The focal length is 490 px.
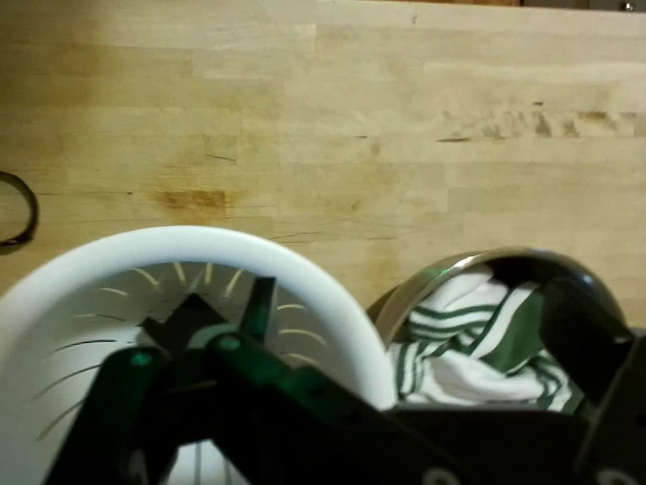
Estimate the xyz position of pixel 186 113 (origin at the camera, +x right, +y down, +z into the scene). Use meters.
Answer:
(-0.113, -0.107, 0.407)

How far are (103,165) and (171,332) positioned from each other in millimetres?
154

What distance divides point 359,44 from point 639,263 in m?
0.357

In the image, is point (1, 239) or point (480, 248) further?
point (480, 248)

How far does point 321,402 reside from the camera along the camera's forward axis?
0.288ft

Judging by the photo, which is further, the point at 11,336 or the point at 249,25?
the point at 249,25

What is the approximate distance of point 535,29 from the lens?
0.453m

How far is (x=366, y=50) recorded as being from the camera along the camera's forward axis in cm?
42.7

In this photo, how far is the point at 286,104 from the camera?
421mm

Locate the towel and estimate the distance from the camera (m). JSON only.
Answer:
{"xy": [465, 364], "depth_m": 0.390}

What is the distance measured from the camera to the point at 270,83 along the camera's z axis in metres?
0.416

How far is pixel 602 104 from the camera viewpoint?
1.560 ft

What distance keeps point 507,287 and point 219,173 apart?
26.3 cm

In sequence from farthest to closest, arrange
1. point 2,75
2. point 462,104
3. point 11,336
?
point 462,104
point 2,75
point 11,336

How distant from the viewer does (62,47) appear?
15.09 inches

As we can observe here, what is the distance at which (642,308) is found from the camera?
515 millimetres

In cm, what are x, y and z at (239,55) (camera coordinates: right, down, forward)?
(-6.9, -15.5, 40.8)

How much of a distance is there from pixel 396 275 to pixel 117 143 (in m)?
0.268
